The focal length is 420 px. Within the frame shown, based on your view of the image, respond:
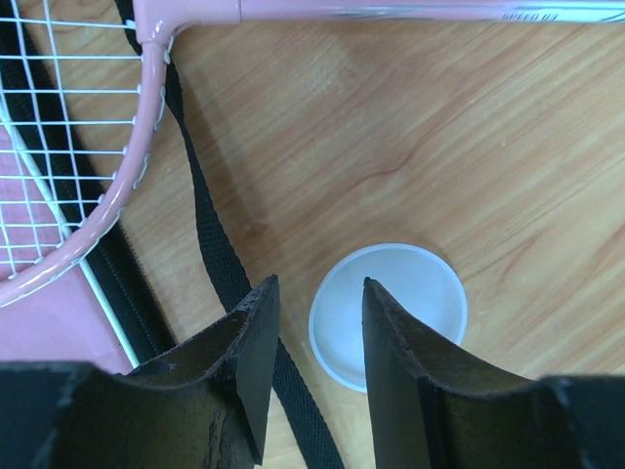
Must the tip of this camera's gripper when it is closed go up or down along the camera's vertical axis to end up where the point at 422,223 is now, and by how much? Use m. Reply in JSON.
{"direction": "up", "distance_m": 0.023}

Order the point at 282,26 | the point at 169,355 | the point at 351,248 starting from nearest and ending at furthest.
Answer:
1. the point at 169,355
2. the point at 282,26
3. the point at 351,248

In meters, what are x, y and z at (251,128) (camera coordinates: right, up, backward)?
(-0.022, 0.039, -0.156)

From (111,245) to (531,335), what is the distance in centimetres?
18.0

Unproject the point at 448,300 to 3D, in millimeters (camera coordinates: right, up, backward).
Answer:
(58, -28, -178)

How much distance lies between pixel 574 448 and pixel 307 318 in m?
0.147

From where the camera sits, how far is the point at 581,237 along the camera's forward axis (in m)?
0.177

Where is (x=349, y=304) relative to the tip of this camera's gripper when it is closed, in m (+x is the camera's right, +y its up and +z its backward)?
(0.012, -0.010, -0.025)

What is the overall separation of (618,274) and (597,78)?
85mm

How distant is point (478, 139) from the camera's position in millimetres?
164

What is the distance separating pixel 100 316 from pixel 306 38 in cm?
12.5

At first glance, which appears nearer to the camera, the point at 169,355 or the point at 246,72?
the point at 169,355

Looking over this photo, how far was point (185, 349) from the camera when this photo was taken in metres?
0.087

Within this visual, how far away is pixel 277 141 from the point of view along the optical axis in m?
0.158

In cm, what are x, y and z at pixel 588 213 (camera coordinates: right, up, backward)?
(11.7, 0.9, -17.5)

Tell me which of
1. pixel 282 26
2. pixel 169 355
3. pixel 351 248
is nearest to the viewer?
pixel 169 355

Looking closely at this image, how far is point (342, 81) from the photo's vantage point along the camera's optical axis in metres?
0.155

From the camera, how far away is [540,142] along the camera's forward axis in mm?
166

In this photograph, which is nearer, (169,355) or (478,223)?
(169,355)

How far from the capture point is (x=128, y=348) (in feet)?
0.521

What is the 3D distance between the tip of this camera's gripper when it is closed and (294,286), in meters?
0.025

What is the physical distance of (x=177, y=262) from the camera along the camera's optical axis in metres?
0.164

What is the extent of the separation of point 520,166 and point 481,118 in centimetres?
2.6

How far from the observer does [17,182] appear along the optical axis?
14.2cm

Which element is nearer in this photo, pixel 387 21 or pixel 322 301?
pixel 387 21

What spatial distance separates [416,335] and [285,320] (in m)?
0.088

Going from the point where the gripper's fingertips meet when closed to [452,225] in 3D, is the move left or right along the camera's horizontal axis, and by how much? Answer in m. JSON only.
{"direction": "right", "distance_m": 0.054}
